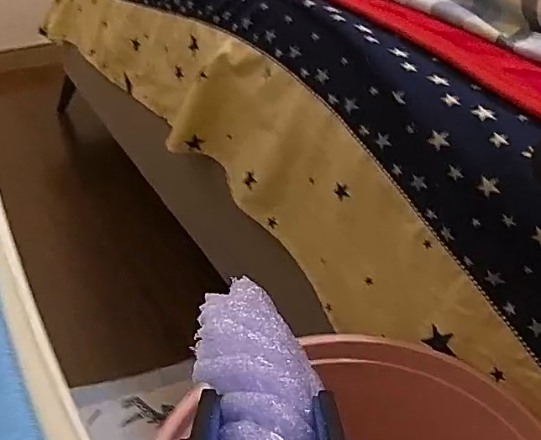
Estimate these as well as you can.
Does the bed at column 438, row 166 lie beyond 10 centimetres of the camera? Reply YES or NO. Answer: YES
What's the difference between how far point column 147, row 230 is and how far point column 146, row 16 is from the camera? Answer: 24.8 centimetres
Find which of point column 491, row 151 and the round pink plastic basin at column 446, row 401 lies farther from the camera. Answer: the round pink plastic basin at column 446, row 401
